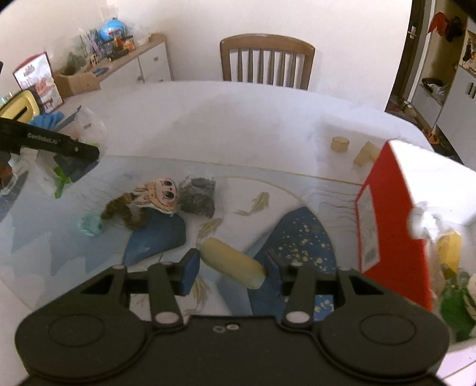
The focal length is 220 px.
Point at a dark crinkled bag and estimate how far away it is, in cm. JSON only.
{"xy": [197, 197], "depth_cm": 25.2}
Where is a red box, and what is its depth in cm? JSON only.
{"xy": [393, 214], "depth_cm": 16.6}
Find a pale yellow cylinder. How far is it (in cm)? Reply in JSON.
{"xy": [232, 263], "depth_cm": 13.4}
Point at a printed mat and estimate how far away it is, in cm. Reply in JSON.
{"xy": [300, 234], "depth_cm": 24.9}
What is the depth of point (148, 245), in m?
0.245
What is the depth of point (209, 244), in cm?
14.1
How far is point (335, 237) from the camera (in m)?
0.244
